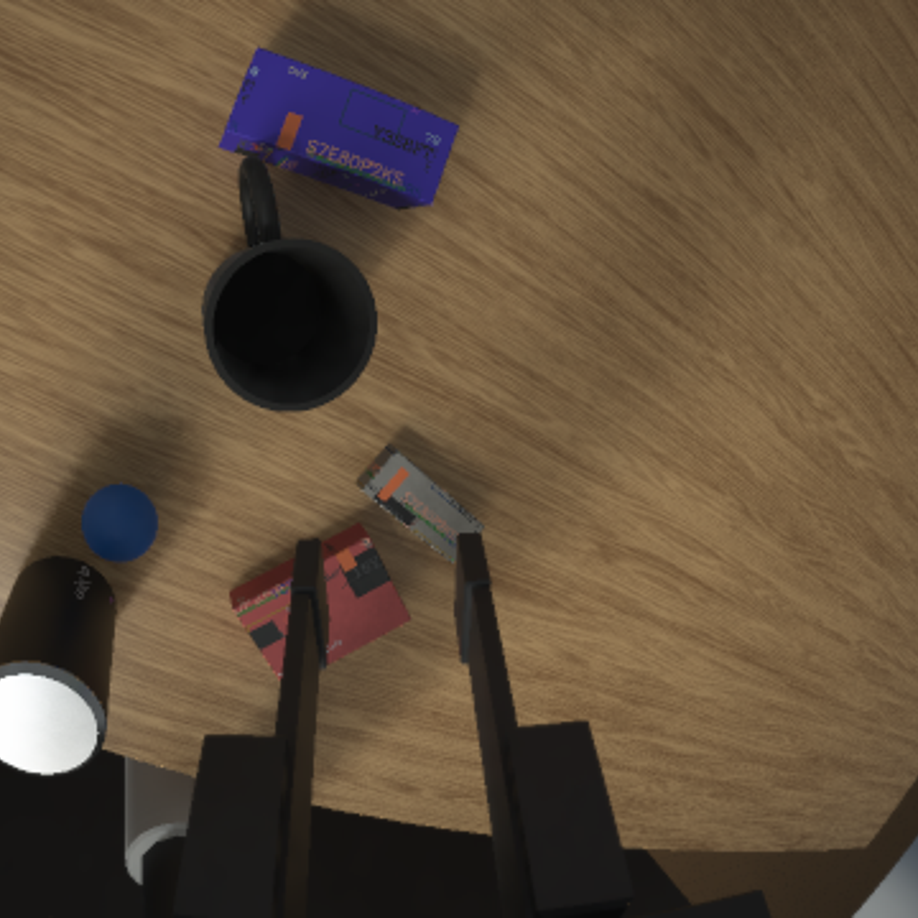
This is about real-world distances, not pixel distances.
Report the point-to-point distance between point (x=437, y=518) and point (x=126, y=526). Roughly 7.2 inches.
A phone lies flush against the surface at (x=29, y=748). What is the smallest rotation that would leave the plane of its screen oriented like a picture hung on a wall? Roughly 90 degrees.
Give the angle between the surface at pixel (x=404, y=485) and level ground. Roughly 0 degrees.
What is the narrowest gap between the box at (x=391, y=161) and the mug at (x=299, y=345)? Roughly 0.3 inches.
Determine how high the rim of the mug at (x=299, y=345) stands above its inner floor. Roughly 3.7 inches.
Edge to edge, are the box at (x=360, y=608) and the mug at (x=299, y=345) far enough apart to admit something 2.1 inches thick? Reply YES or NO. YES.
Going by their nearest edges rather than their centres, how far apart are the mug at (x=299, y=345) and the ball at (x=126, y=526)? Roughly 3.3 inches.
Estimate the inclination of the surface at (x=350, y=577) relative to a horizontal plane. Roughly 0 degrees.
